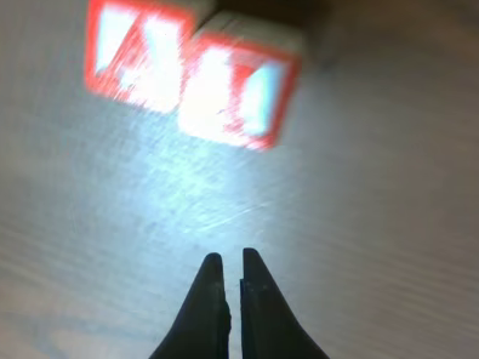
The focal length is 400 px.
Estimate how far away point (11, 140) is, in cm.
16.9
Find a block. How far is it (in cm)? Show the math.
Location: (144, 17)
Edges: (88, 26), (187, 54)
Size in pixels = sqrt((187 - 88)**2 + (54 - 26)**2) = 103 px
Actual size ~ 2.9 cm
Depth = focal length * actual size / size in pixels = 400 * 2.9 / 103 = 11.3 cm
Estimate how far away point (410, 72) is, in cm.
12.8
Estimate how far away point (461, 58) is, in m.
0.123
